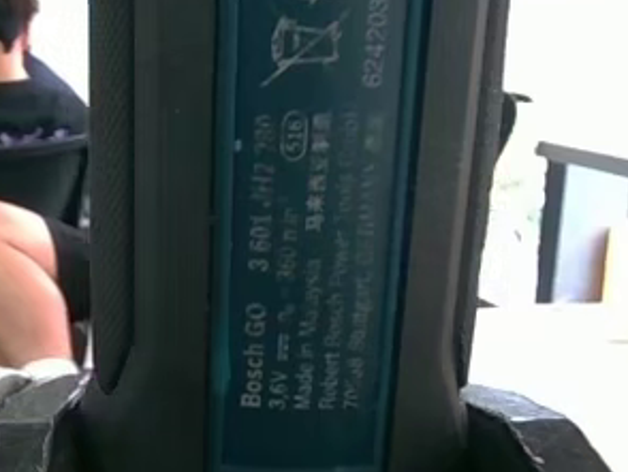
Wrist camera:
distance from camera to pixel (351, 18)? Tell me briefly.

Looks like 64 mm.

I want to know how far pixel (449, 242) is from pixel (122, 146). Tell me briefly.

Estimated: 27 mm.

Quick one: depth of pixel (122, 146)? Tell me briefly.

I'd estimate 66 mm.

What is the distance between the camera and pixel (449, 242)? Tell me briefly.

That's 70 mm.

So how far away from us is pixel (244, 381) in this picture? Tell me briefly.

Estimated at 67 mm.

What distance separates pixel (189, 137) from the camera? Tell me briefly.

64 mm or so.

